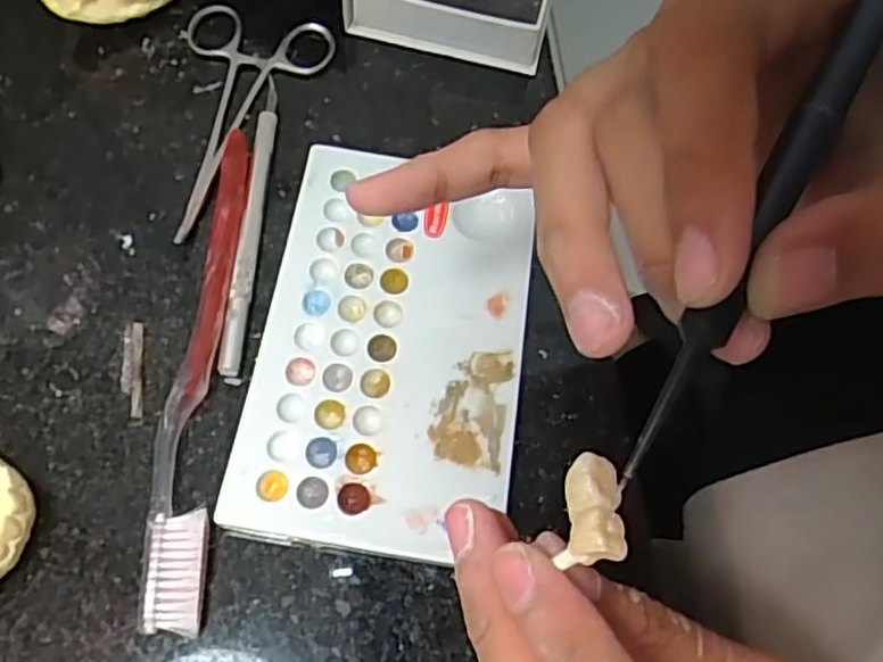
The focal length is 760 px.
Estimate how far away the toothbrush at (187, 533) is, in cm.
27.2
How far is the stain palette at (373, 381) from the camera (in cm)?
27.9
